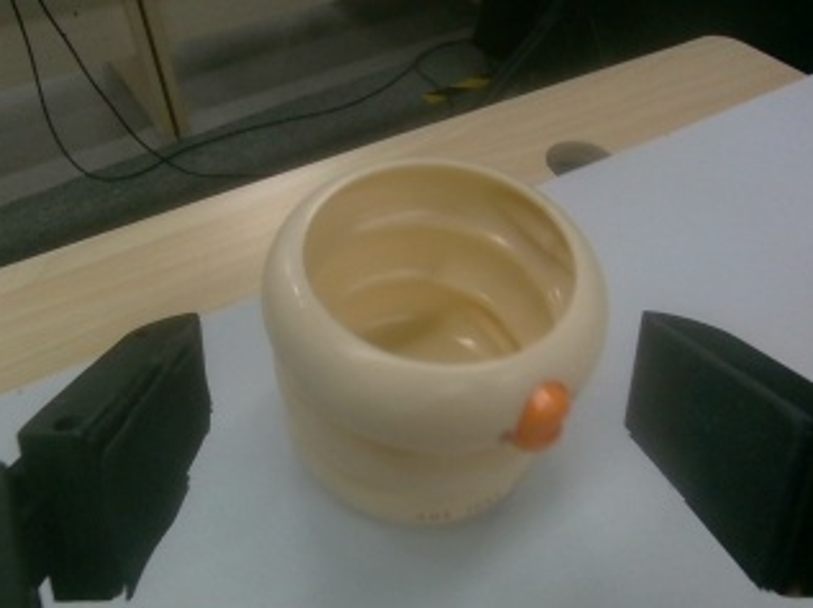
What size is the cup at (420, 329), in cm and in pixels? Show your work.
Physical span: about 12.0 cm
Edges: (339, 493), (497, 176)
Apparent span = sqrt((497 - 339)^2 + (493 - 176)^2) = 354 px
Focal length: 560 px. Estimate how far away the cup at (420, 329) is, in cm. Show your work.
Depth = focal length * physical span / apparent span = 560 * 12.0 / 354 = 19.0 cm
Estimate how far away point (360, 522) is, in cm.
20.9
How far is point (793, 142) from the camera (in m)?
0.360
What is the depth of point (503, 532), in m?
0.208
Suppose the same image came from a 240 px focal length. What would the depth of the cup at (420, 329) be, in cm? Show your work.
Depth = focal length * physical span / apparent span = 240 * 12.0 / 354 = 8.1 cm
